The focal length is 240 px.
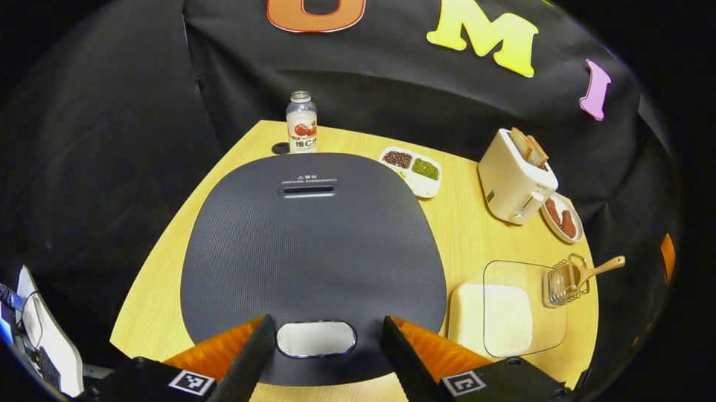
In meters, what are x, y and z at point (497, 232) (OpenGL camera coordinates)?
(0.300, -0.068, -0.442)

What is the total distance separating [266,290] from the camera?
14.6cm

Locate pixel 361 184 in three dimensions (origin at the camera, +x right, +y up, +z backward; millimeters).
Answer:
(3, 18, -224)

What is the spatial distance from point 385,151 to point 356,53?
0.325m

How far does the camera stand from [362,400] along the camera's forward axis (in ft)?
0.668

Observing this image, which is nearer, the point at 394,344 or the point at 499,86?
the point at 394,344

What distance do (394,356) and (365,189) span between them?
160 millimetres

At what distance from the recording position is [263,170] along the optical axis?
0.726 ft

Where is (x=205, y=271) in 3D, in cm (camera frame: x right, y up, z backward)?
(-11.5, -5.9, -14.6)

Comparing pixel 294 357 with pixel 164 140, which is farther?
pixel 164 140

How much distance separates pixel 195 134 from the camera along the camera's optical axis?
2.109 feet

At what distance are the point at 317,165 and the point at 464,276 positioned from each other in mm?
315

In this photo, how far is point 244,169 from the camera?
0.721 ft

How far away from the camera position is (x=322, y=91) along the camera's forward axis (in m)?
0.613

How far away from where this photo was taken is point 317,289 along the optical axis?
0.153m

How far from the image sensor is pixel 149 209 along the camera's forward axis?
1.898 feet

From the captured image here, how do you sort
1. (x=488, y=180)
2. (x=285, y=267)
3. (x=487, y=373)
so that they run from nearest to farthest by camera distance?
(x=487, y=373)
(x=285, y=267)
(x=488, y=180)

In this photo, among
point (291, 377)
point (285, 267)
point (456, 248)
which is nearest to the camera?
point (291, 377)

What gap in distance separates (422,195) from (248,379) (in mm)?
449

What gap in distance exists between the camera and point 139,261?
1.899ft

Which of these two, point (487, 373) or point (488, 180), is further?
point (488, 180)

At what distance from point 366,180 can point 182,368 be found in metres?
0.218

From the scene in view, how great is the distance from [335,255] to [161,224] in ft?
2.763
